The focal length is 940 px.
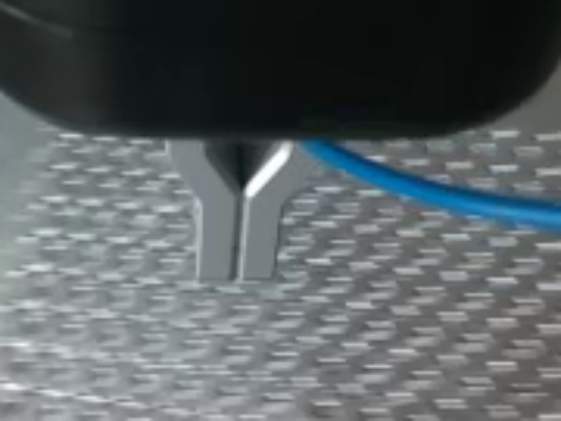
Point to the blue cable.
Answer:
[559,207]

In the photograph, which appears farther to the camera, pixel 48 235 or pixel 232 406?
pixel 48 235

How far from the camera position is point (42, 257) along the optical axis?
1.520 feet

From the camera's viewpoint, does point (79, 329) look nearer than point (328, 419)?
No

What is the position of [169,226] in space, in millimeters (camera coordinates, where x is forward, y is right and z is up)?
(466, -55, -8)

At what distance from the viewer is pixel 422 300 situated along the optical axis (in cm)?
43.4

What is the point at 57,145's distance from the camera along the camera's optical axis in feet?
1.63

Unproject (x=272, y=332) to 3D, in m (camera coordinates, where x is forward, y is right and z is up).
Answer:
(0.432, -0.004, -0.055)

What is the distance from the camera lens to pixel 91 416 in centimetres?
41.8

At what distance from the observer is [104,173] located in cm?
48.6

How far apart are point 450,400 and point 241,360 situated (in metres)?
0.09

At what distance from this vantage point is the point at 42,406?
0.42 metres

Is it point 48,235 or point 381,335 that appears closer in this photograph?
point 381,335

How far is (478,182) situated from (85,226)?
19.2cm

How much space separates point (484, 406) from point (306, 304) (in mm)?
87

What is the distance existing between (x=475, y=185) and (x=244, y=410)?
0.499 feet

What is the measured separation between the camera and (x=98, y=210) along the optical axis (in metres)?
0.47

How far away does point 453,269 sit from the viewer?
0.44 metres
